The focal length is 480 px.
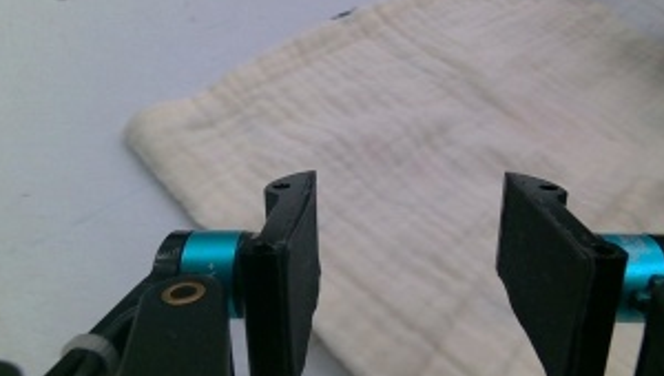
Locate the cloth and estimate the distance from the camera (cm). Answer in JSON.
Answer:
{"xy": [512, 131], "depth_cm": 22.5}

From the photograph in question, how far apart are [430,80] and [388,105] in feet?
0.109

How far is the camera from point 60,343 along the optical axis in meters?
0.135

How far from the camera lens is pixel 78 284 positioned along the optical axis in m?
0.145

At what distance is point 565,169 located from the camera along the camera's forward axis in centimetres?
21.7

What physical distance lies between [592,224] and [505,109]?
71 mm

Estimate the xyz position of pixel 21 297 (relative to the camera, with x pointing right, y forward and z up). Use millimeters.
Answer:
(-88, 140, -31)

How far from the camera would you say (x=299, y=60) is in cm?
22.2

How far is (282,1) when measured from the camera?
248mm

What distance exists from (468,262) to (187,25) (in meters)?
0.162

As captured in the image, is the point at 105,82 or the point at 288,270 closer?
the point at 288,270

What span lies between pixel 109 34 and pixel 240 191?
99 millimetres

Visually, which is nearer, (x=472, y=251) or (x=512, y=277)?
(x=512, y=277)

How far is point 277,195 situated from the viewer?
0.095 meters

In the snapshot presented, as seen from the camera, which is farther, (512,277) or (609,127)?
(609,127)

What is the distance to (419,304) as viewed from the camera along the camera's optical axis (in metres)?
0.160

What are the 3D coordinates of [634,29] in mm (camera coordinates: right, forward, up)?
(199, 302, 104)

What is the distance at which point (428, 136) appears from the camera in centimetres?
20.8
